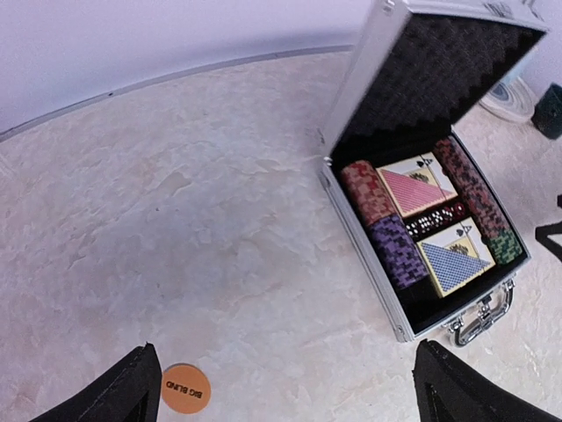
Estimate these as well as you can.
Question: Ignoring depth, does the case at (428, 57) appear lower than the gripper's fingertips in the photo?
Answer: no

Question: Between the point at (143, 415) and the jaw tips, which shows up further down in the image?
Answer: the point at (143, 415)

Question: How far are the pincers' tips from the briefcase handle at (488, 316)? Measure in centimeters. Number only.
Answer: 29.9

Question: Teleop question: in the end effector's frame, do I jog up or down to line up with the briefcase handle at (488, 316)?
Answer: down

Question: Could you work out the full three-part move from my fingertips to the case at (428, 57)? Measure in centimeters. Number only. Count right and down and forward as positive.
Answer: [12.3, -10.7, 19.1]

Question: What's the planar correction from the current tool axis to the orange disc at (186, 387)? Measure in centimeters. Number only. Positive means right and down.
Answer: [-8.9, 16.8]

